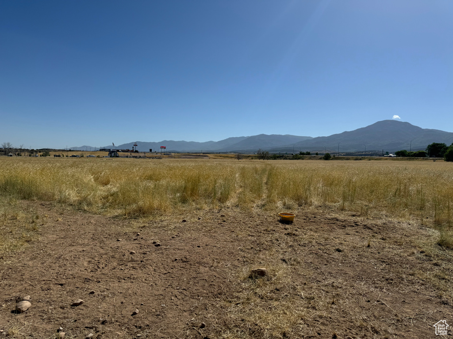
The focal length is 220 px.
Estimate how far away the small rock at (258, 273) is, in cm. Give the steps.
Opposite edges: (249, 274), (267, 271)
True size ~ 26.7 cm
Size in the image = sqrt((267 - 249)**2 + (274 - 271)**2) = 18 px
Depth = focal length * true size / size in the image = 220 * 26.7 / 18 = 326.3 cm
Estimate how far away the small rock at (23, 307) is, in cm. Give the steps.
Opposite edges: (15, 306), (30, 306)
True size ~ 16.3 cm
Size in the image = 30 - 15 = 15 px
Depth = focal length * true size / size in the image = 220 * 16.3 / 15 = 239.1 cm
